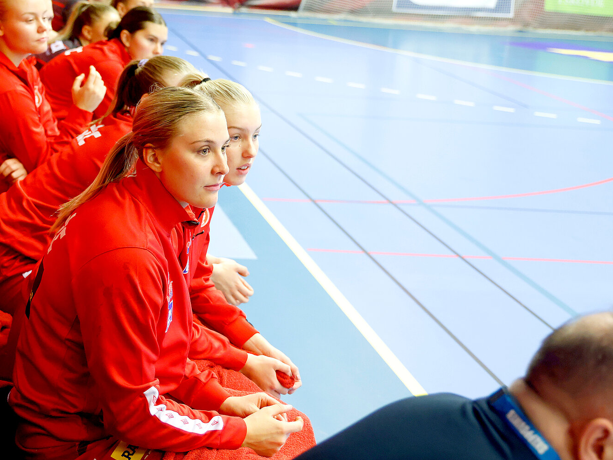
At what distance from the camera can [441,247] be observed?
13.2 ft

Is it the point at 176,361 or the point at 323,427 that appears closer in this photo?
the point at 176,361

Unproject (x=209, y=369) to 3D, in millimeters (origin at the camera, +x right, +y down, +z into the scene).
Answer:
(-281, 405, 2078)

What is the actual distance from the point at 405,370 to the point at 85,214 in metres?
1.58

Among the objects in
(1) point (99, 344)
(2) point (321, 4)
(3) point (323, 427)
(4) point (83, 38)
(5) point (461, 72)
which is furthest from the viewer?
(2) point (321, 4)

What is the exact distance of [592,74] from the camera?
10.2 m

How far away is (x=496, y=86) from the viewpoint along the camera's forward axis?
8774mm

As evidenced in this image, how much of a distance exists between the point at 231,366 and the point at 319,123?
4.52 m

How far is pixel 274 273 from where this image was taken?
3.52m

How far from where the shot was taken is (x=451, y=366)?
2.85 metres

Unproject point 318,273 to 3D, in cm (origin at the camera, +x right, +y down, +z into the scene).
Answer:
(6, 21, 356)

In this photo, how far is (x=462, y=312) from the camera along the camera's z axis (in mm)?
3310

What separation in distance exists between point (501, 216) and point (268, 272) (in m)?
1.79

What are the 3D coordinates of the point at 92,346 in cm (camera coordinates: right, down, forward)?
(-45, 25, 151)

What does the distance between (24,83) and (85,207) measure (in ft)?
5.94

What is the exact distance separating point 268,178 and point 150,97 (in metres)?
3.13

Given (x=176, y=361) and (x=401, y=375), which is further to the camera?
(x=401, y=375)

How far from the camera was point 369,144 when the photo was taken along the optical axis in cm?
591

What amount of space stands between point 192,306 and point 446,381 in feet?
3.40

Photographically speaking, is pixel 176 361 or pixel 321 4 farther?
pixel 321 4

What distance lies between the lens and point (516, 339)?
3103 millimetres

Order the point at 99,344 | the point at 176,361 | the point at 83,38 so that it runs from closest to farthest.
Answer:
the point at 99,344 → the point at 176,361 → the point at 83,38

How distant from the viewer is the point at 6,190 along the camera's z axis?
3143 mm
